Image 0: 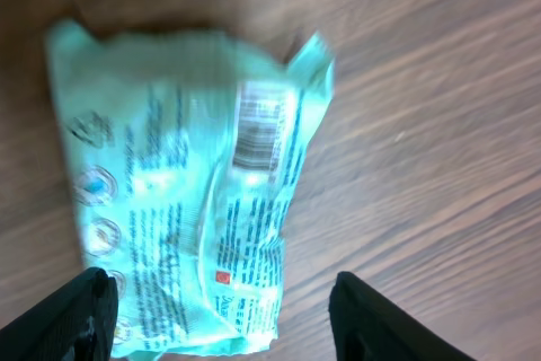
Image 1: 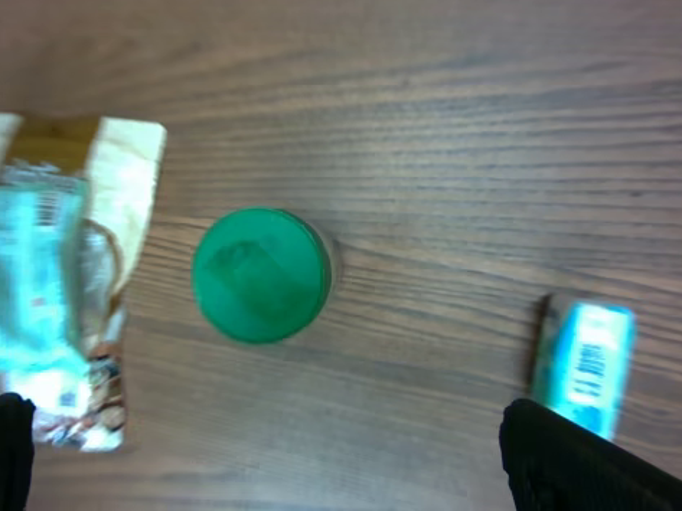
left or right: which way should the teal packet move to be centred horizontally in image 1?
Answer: Left.
